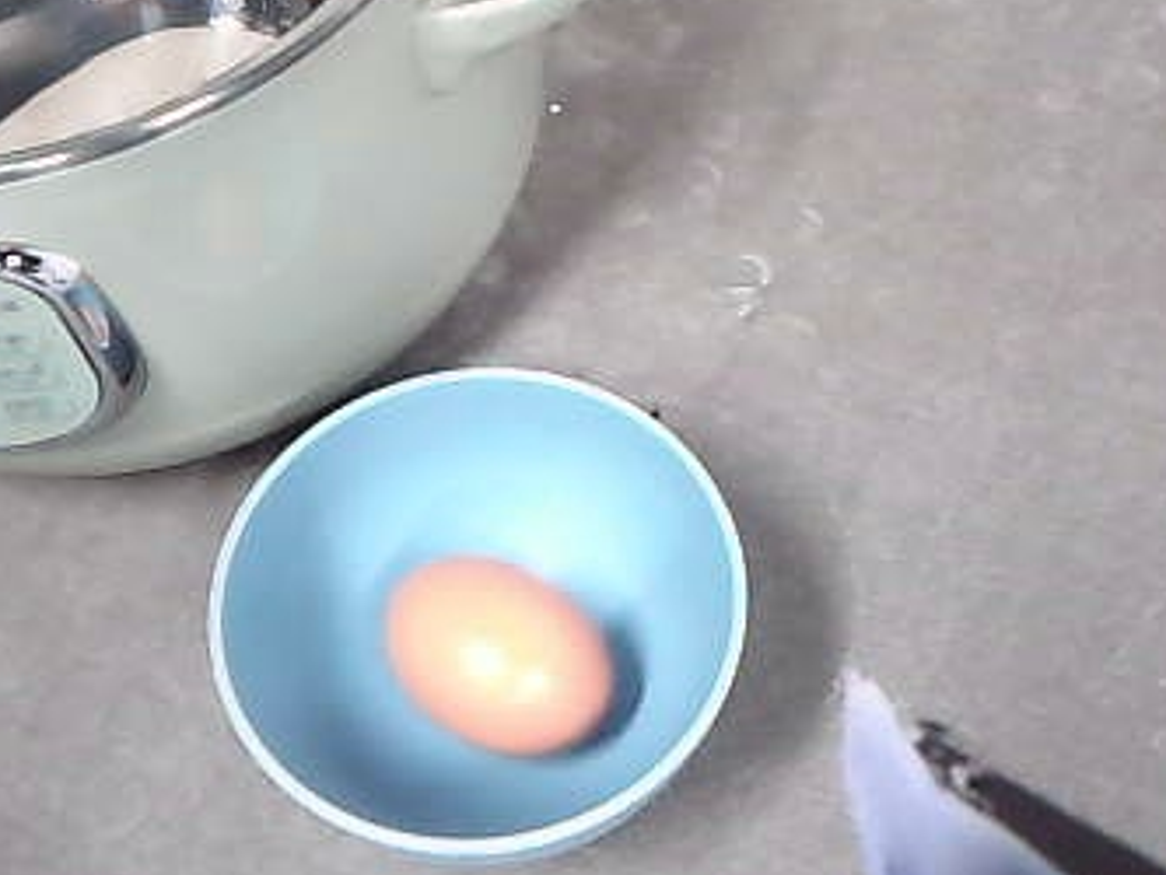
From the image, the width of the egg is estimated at 5.7 centimeters.
